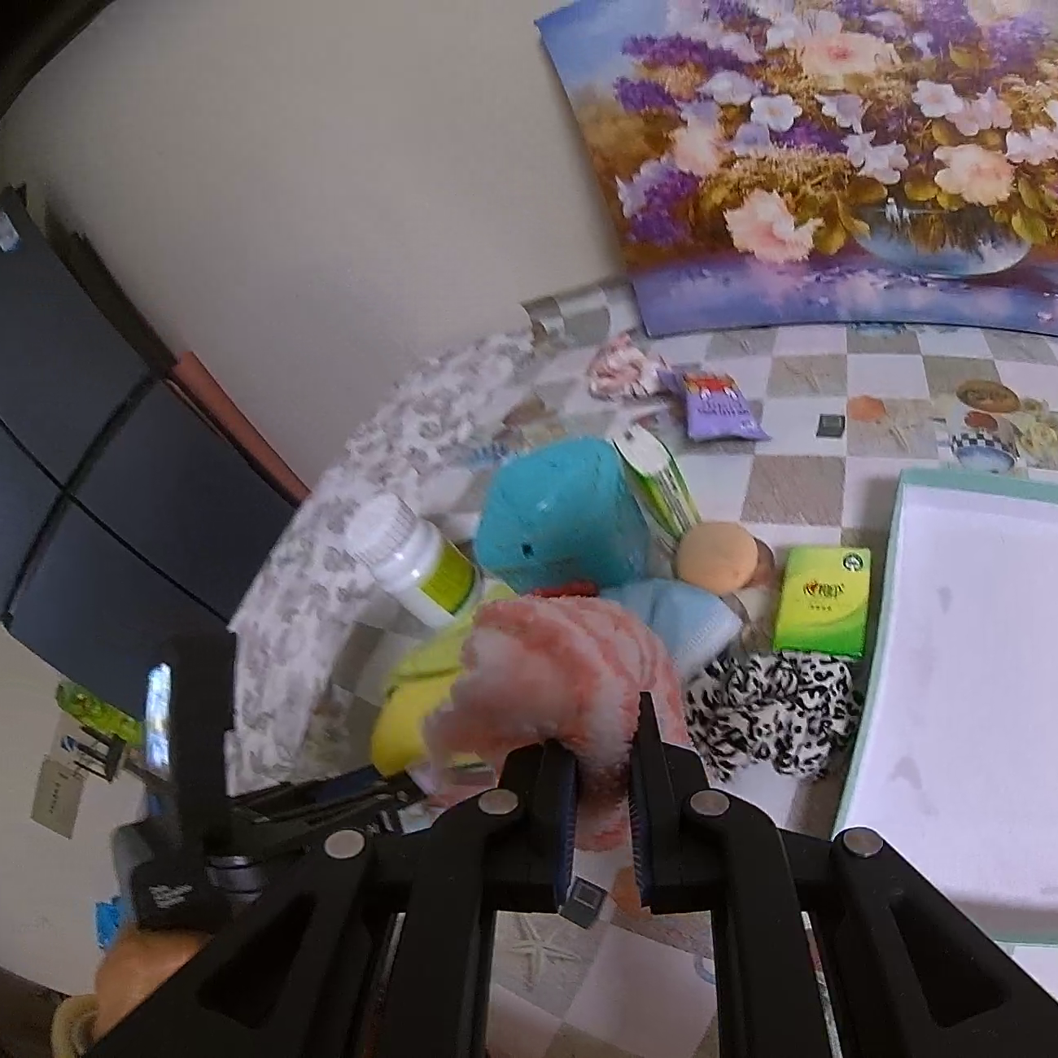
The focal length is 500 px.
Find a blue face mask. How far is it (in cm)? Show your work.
Pixel: (692, 622)
Edges: (643, 580), (717, 654)
Apparent size = √((717 − 643)² + (654 − 580)²) = 105 px
Actual size ≈ 5.3 cm
Depth = focal length × actual size / apparent size = 500 × 5.3 / 105 = 25.2 cm
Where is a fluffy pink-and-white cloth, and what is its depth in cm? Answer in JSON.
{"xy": [566, 670], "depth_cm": 9.5}
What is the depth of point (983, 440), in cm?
25.4
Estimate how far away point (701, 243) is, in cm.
38.6
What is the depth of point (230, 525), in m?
1.194
